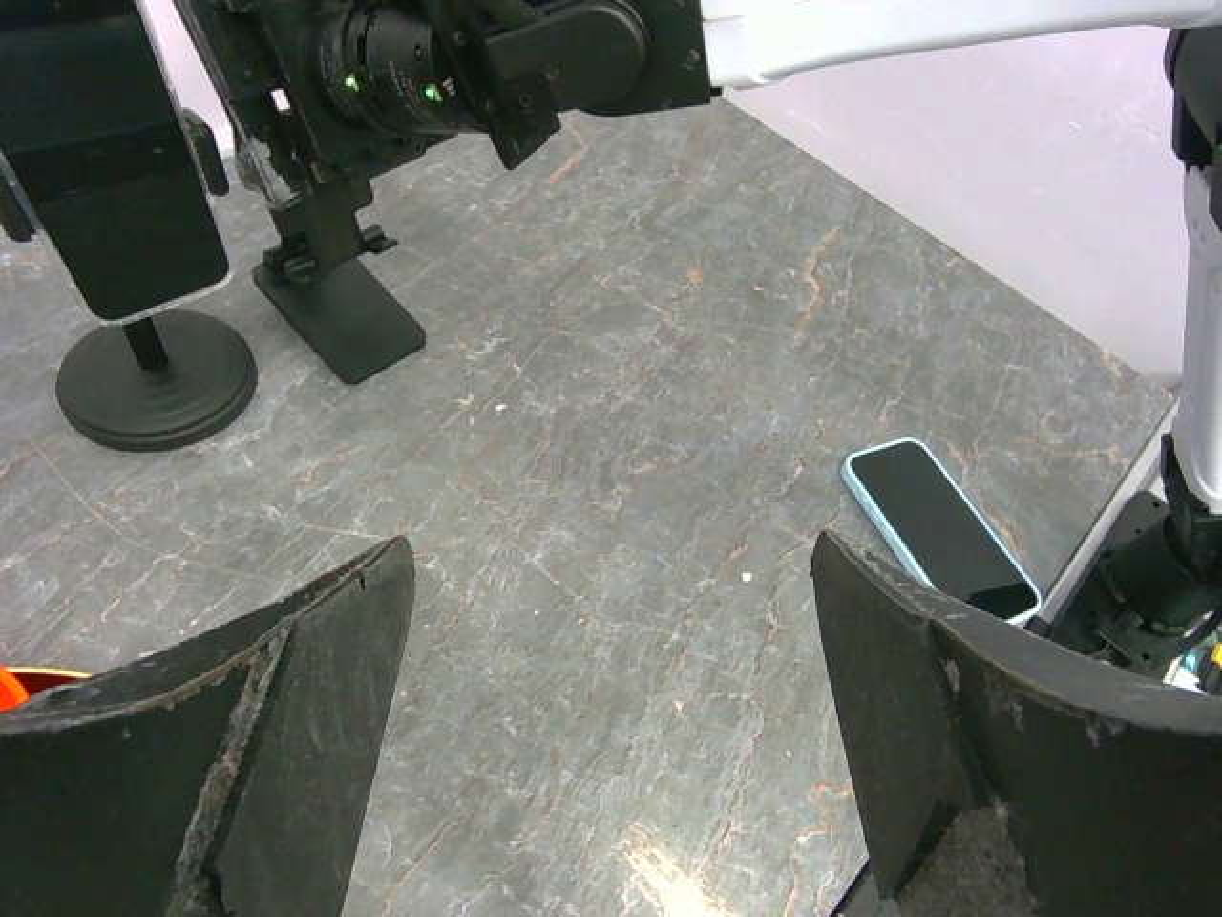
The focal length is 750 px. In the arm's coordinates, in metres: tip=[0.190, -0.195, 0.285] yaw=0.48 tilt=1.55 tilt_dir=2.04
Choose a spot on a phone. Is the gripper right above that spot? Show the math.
Phone: at (927, 520)
Going straight down, the gripper lands at: (527, 844)
Gap right in the image ≈ 0.261 m
Gap up in the image ≈ 0.209 m
Image right, in the arm's axes = (cos(yaw), sin(yaw)) = (cos(0.48), sin(0.48)) = (0.887, 0.462)
Image up, in the arm's axes = (-sin(yaw), cos(yaw)) = (-0.462, 0.887)
Move = gap right * image right + gap up * image up = 0.261 * (0.887, 0.462) + 0.209 * (-0.462, 0.887) = (0.135, 0.306) m
Goal = tip + move = (0.190, -0.195) + (0.135, 0.306) = (0.325, 0.111) m
Length of the move = sqrt(0.135^2 + 0.306^2) = 0.334 m
Lined up (within 0.02 m)? 0.334 >= 0.02, so no
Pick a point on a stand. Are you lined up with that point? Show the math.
Stand: at (142, 386)
Going straight down, the gripper lands at: (527, 844)
Gap right in the image ≈ -0.257 m
Gap up in the image ≈ 0.244 m
Image right, in the arm's axes = (cos(yaw), sin(yaw)) = (cos(0.48), sin(0.48)) = (0.887, 0.462)
Image up, in the arm's axes = (-sin(yaw), cos(yaw)) = (-0.462, 0.887)
Move = gap right * image right + gap up * image up = -0.257 * (0.887, 0.462) + 0.244 * (-0.462, 0.887) = (-0.341, 0.098) m
Goal = tip + move = (0.190, -0.195) + (-0.341, 0.098) = (-0.151, -0.097) m
Length of the move = sqrt((-0.341)^2 + 0.098^2) = 0.355 m
Lined up (within 0.02 m)? 0.355 >= 0.02, so no
